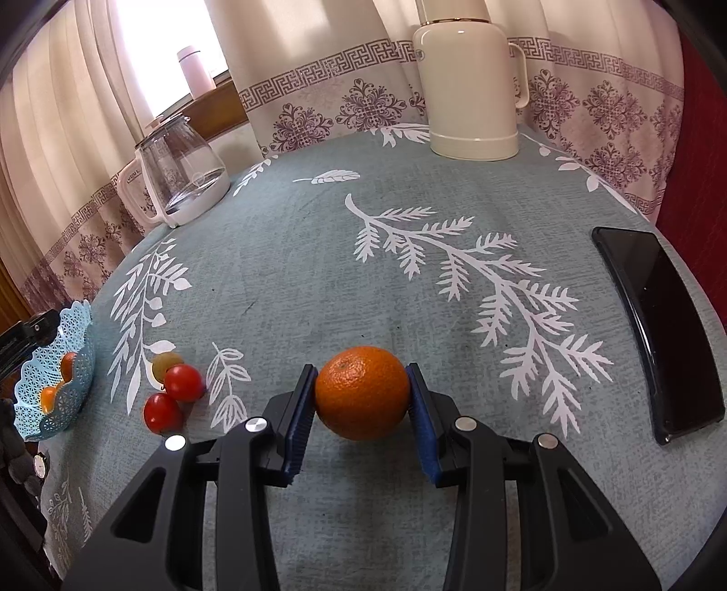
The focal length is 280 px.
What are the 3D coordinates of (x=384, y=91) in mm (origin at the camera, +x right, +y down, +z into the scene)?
(46, -403, 432)

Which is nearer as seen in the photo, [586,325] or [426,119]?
[586,325]

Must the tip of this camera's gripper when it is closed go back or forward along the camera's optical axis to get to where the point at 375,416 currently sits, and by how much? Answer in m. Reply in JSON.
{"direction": "back", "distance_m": 0.036}

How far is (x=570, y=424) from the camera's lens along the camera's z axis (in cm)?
9.2

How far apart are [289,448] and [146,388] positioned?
0.20 metres

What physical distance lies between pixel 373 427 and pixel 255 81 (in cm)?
60.5

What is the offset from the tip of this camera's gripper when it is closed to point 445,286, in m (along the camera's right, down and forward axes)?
(0.051, -0.045, 0.039)

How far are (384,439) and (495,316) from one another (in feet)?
0.29

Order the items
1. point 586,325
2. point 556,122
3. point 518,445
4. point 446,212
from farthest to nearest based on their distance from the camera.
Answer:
point 556,122, point 446,212, point 586,325, point 518,445

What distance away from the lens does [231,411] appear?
0.15 m

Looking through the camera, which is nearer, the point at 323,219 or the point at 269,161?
the point at 323,219

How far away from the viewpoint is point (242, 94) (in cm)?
40.8

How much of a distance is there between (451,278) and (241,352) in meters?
0.15

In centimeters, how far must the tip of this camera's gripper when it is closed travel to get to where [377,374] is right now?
3.3

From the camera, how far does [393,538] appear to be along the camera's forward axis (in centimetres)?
8.4

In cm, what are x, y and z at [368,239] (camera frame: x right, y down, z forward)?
(0.6, -4.8, 22.1)

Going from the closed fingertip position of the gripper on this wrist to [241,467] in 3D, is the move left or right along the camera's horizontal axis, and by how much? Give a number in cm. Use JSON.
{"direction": "left", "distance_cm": 3.1}

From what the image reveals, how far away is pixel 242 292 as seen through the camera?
222mm

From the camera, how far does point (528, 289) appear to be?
15.0 centimetres

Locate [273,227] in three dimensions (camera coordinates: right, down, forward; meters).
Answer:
(-0.092, -0.076, 0.279)

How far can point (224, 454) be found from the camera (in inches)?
2.33

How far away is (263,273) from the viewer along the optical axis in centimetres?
23.1

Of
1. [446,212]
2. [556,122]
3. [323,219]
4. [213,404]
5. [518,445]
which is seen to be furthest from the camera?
[556,122]

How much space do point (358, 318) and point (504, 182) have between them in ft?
0.68

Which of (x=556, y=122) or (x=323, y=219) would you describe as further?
(x=556, y=122)

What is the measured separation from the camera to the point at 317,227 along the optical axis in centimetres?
25.6

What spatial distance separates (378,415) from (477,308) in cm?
9.2
